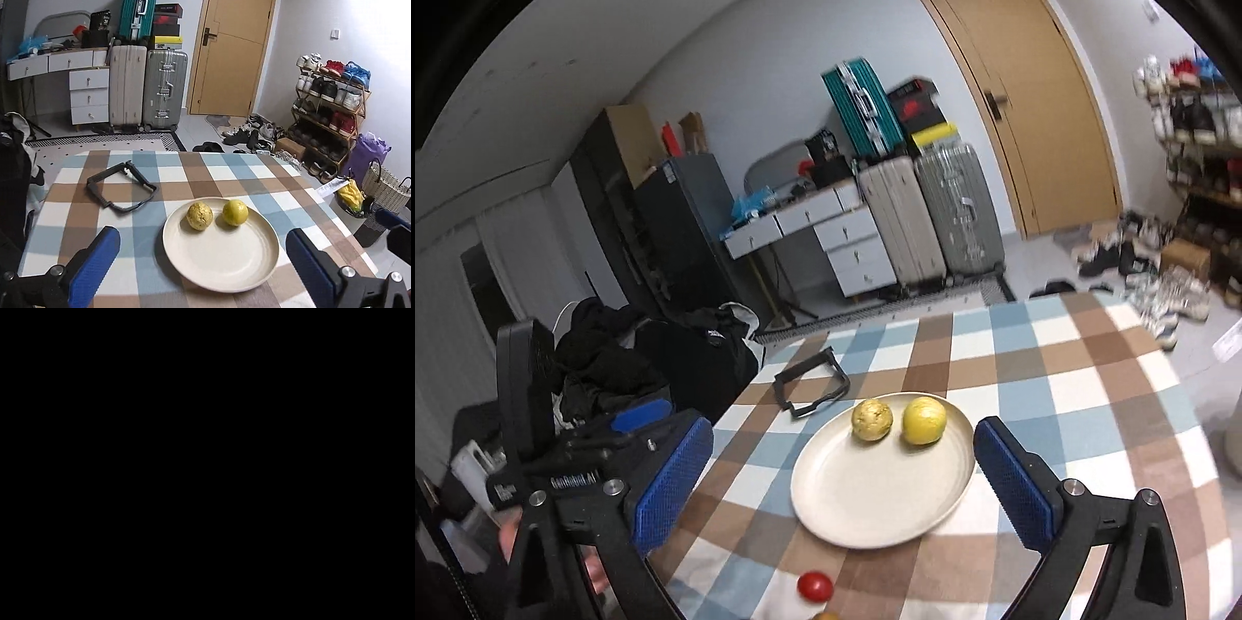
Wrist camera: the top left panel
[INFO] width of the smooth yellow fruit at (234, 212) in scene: 49 mm.
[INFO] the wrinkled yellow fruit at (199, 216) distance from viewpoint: 327 mm.
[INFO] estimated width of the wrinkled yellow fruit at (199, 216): 46 mm.
